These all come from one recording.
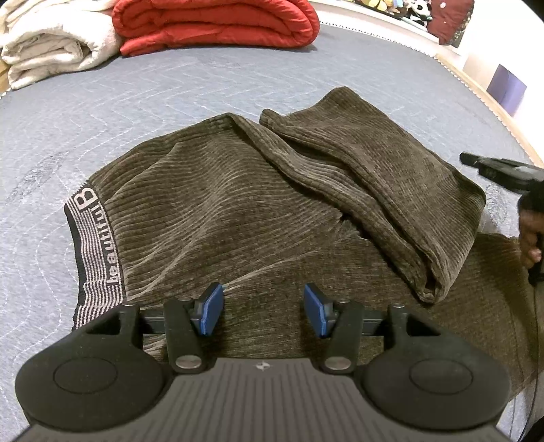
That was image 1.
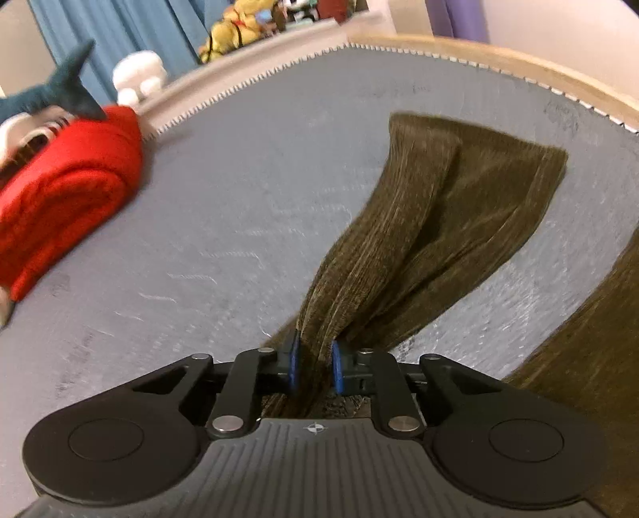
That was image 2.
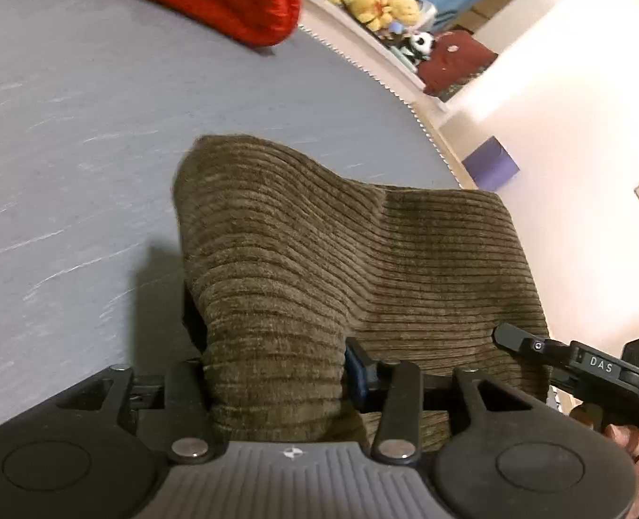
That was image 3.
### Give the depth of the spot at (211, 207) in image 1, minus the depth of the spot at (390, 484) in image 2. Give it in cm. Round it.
18

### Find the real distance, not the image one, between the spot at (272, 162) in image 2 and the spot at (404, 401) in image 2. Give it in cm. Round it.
41

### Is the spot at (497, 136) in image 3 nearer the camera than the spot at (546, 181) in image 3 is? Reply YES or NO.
NO.

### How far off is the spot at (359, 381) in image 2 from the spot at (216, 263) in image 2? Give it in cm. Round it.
26

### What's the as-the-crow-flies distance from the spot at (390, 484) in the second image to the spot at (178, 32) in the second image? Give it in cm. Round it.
189

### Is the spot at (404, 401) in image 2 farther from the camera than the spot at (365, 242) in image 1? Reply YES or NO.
NO.

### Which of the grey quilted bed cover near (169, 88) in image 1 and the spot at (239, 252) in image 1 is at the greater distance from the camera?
grey quilted bed cover near (169, 88) in image 1

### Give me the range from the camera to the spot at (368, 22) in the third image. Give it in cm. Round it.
122

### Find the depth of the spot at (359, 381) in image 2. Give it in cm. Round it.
9

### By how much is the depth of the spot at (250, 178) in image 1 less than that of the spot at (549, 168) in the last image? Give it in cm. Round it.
101

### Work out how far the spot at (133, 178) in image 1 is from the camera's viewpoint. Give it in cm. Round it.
24

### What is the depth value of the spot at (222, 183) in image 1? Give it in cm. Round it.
24

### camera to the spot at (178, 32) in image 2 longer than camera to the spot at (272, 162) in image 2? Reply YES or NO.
YES.

